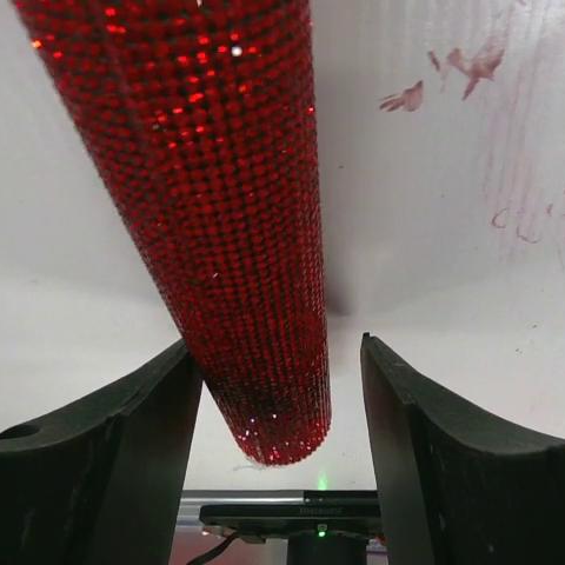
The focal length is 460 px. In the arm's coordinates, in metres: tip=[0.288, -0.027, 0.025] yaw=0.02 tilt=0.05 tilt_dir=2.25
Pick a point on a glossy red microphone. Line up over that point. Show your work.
Glossy red microphone: at (187, 94)
Where the gripper would land: (282, 346)
Error right in the picture ≈ -0.008 m
Error up in the picture ≈ 0.094 m
Picture right, in the arm's axes = (cos(yaw), sin(yaw)) = (cos(0.02), sin(0.02)) = (1.000, 0.020)
Picture up, in the arm's axes = (-sin(yaw), cos(yaw)) = (-0.020, 1.000)
Move = error right × picture right + error up × picture up = -0.008 × (1.000, 0.020) + 0.094 × (-0.020, 1.000) = (-0.010, 0.094) m
New position = tip + move = (0.288, -0.027) + (-0.010, 0.094) = (0.278, 0.067) m
Distance to move = √((-0.010)² + 0.094²) = 0.095 m
Lined up before moving (within 0.02 m)? 0.095 ≥ 0.02, so no
